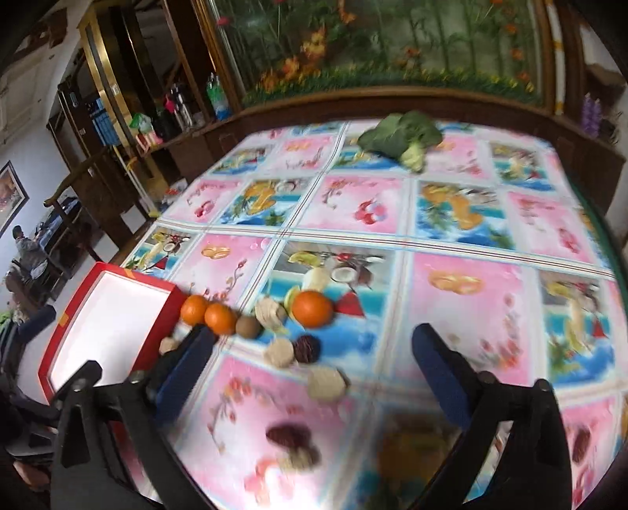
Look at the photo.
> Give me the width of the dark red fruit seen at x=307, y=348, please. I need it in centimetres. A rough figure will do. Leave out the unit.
2
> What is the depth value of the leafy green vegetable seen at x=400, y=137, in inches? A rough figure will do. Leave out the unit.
12
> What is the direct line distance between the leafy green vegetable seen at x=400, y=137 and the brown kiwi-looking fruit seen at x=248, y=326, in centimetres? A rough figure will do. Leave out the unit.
33
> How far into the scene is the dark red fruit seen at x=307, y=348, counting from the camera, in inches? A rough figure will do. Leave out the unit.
7
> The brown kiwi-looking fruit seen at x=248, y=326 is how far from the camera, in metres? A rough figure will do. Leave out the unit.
0.20
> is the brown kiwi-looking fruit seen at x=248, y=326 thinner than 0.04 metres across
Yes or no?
yes
